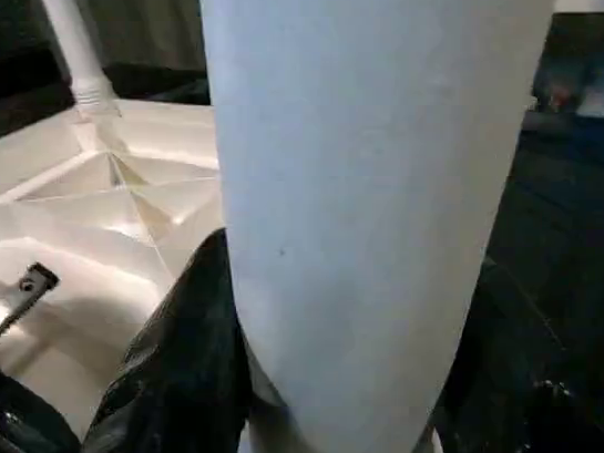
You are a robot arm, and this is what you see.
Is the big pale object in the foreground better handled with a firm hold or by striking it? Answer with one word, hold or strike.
Hold
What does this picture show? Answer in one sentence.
A large, smooth, pale tapered tube fills the middle of the view between dark gripper fingers, with a white ribbed plastic piece that has an upright post at its corner on the left.
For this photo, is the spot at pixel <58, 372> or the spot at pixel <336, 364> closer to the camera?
The closer one is the spot at pixel <336, 364>.
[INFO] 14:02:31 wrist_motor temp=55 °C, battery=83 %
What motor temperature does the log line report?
The wrist motor temperature is 55 °C.
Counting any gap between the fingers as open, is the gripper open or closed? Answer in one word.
Open
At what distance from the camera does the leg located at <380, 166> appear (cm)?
Approximately 4.8 cm.
